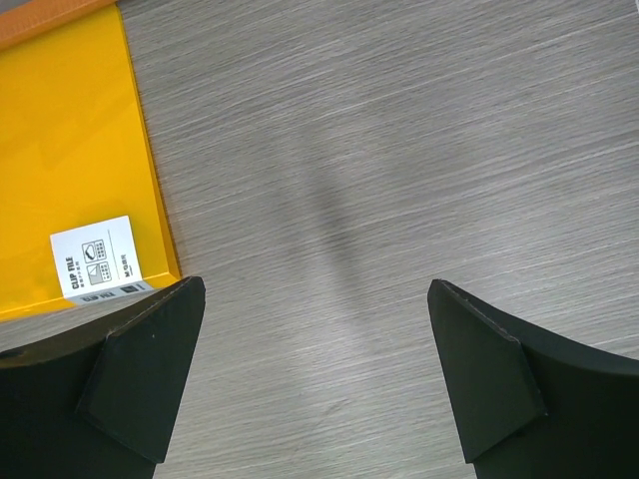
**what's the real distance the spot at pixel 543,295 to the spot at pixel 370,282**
12.9 cm

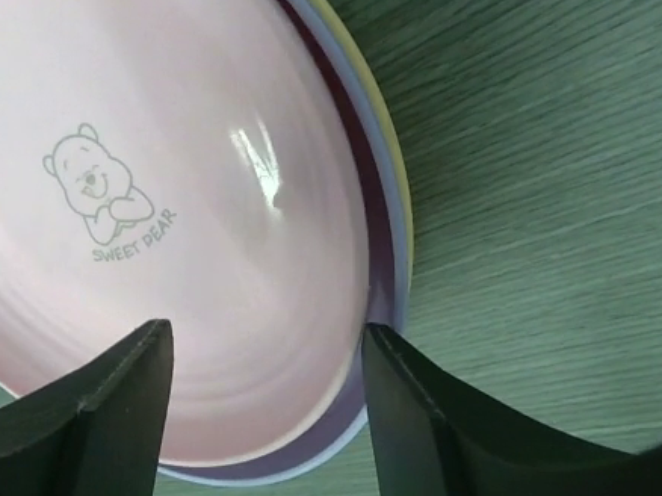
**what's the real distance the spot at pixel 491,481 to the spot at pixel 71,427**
5.5 cm

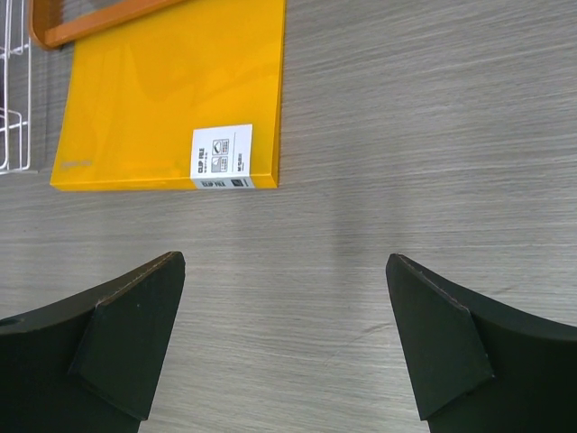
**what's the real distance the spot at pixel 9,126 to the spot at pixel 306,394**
55.0 cm

